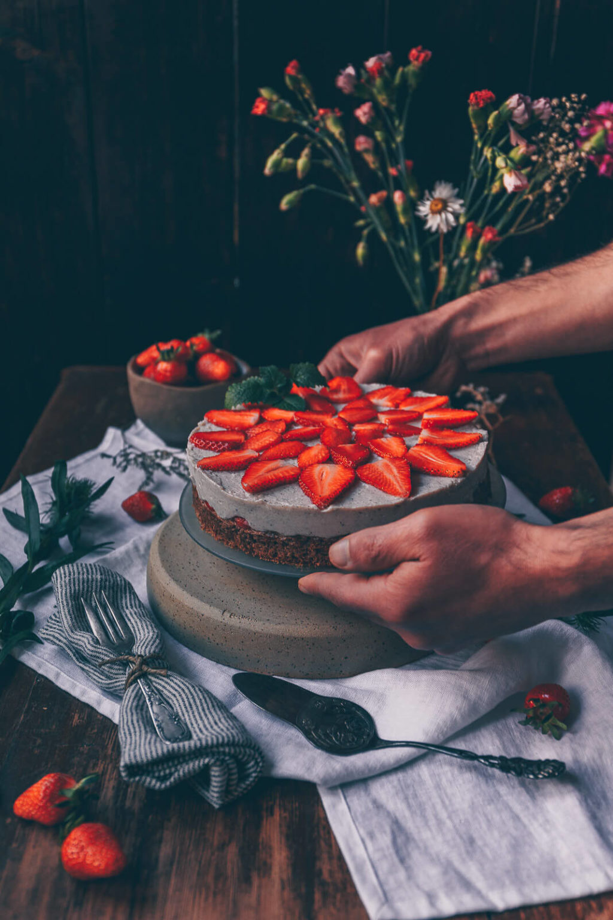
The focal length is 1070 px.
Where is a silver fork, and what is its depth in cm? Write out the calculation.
Position in the image: (123, 643)
Edge pixels: (92, 595), (180, 741)
Size in pixels = sqrt((180 - 92)^2 + (741 - 595)^2) = 170 px
Actual size: about 11.8 cm
Depth = focal length * actual size / size in pixels = 1070 * 11.8 / 170 = 74.3 cm
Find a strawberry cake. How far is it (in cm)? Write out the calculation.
Position in the image: (331, 468)
Edge pixels: (193, 490), (485, 441)
Size in pixels = sqrt((485 - 193)^2 + (490 - 441)^2) = 296 px
Actual size: about 21.8 cm
Depth = focal length * actual size / size in pixels = 1070 * 21.8 / 296 = 78.8 cm
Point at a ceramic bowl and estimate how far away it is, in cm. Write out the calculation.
Position in the image: (175, 402)
Edge pixels: (132, 408), (248, 375)
Size in pixels = sqrt((248 - 132)^2 + (408 - 375)^2) = 121 px
Actual size: about 11.8 cm
Depth = focal length * actual size / size in pixels = 1070 * 11.8 / 121 = 104.3 cm
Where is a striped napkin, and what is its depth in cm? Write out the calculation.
Position in the image: (195, 705)
Edge pixels: (55, 573), (233, 798)
Size in pixels = sqrt((233 - 55)^2 + (798 - 573)^2) = 287 px
Actual size: about 18.0 cm
Depth = focal length * actual size / size in pixels = 1070 * 18.0 / 287 = 67.1 cm
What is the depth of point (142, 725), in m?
0.672
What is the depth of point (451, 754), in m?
0.672
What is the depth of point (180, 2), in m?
1.189
